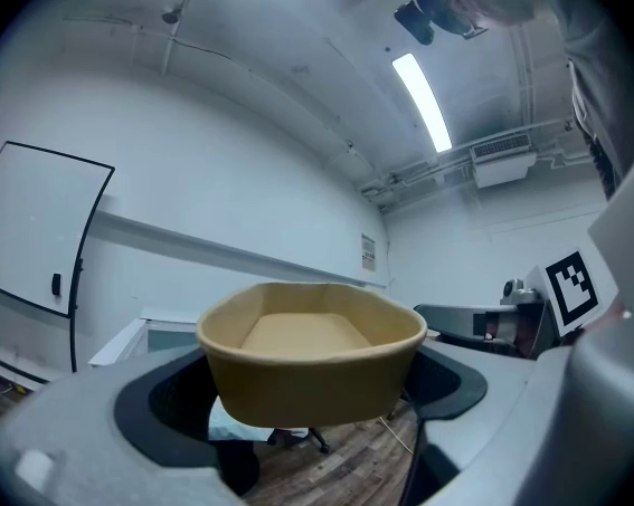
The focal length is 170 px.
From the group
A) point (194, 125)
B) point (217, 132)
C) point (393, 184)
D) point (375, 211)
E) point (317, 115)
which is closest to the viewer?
point (194, 125)

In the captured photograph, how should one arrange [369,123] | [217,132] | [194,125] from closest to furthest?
[194,125] < [217,132] < [369,123]

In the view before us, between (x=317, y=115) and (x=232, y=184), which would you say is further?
(x=317, y=115)

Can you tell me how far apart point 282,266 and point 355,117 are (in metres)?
2.018

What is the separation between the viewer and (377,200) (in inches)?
122.57

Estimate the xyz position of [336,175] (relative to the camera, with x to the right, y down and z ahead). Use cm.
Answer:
(29.1, -118.0, 246.0)

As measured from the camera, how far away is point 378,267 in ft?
9.384

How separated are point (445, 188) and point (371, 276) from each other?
2126 mm

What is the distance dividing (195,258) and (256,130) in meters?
1.490

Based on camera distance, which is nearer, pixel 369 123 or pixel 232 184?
pixel 232 184

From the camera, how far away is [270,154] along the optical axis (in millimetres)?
1654

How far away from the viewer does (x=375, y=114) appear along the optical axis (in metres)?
1.710

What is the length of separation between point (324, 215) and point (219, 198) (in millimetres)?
1240

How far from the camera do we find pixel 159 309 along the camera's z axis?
2.915 ft

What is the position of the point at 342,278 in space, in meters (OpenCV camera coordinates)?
(0.351, 0.349, 2.260)

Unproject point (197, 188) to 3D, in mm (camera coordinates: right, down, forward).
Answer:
(-919, -515, 1104)

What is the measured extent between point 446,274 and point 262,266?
9.218 ft

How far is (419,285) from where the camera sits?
8.757 feet

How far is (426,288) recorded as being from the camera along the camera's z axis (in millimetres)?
2581

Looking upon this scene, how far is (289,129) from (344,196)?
1.227 meters

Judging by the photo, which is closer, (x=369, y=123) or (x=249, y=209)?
(x=249, y=209)

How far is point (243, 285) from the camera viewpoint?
1381 millimetres

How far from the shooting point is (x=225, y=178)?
127.7 centimetres
